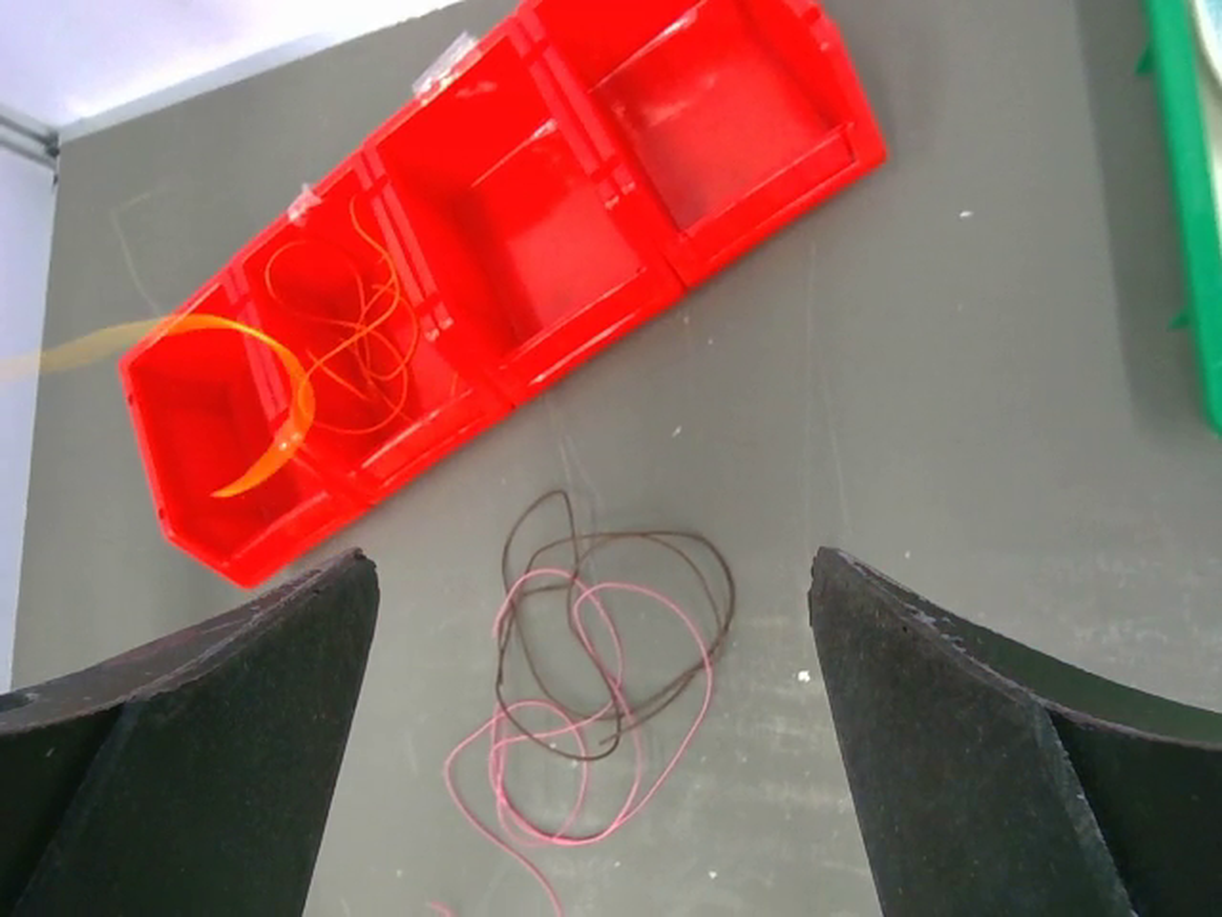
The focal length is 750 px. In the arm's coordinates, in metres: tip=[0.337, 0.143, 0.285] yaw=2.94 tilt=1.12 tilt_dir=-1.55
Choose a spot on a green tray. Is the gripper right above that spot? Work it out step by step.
Green tray: at (1186, 85)
Going straight down, the gripper lands at: (812, 595)
Gap right in the picture ≈ 0.173 m
Gap up in the picture ≈ 0.210 m
Picture right, in the arm's axes = (cos(yaw), sin(yaw)) = (cos(2.94), sin(2.94)) = (-0.980, 0.200)
Picture up, in the arm's axes = (-sin(yaw), cos(yaw)) = (-0.200, -0.980)
Move = gap right × picture right + gap up × picture up = 0.173 × (-0.980, 0.200) + 0.210 × (-0.200, -0.980) = (-0.212, -0.171) m
Target = tip + move = (0.337, 0.143) + (-0.212, -0.171) = (0.125, -0.028) m
Distance to move = √((-0.212)² + (-0.171)²) = 0.272 m
Lined up (within 0.02 m)? 0.272 ≥ 0.02, so no
